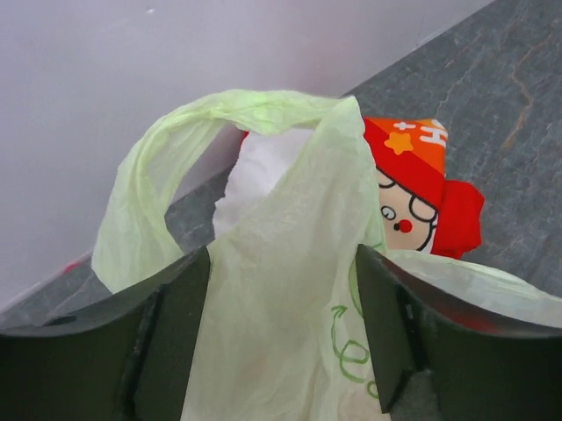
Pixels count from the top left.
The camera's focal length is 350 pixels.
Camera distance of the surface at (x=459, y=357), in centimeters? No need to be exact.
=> 6 cm
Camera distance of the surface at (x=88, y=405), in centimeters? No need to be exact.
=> 6 cm
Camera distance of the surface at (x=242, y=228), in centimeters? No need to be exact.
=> 15 cm
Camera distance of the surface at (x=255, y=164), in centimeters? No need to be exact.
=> 32 cm
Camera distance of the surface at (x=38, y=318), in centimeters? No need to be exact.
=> 35 cm
